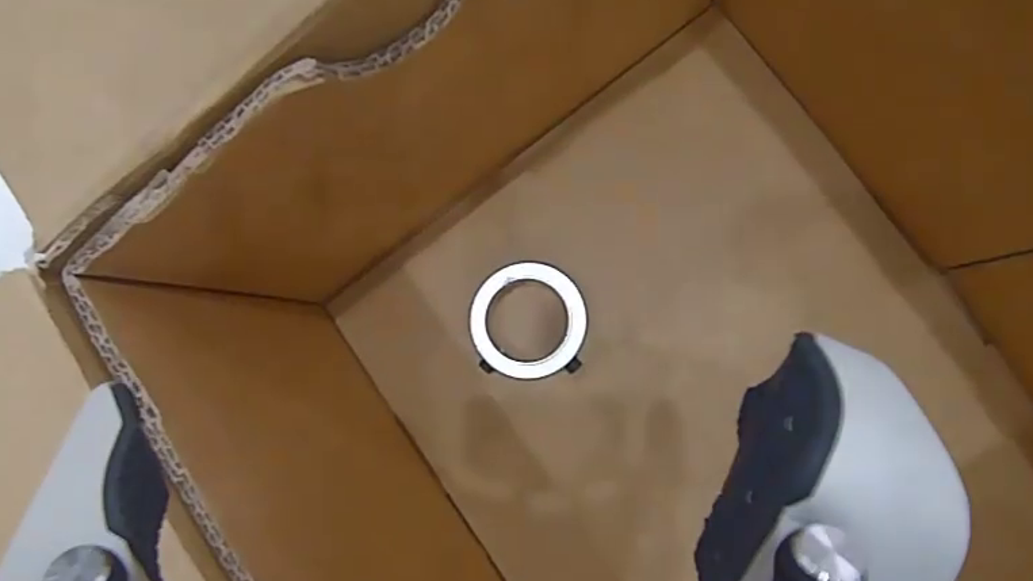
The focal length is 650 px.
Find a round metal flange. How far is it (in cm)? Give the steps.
Location: (505, 275)
Edge pixels: (469, 320), (586, 320)
Size in the image = 586 - 469 = 117 px
Real size ~ 5.1 cm
Distance = focal length * real size / size in the image = 650 * 5.1 / 117 = 28.3 cm
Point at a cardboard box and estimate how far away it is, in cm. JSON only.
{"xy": [746, 3], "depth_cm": 24.1}
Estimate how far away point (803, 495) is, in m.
0.080
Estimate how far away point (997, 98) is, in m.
0.159
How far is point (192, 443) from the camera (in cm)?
16.9
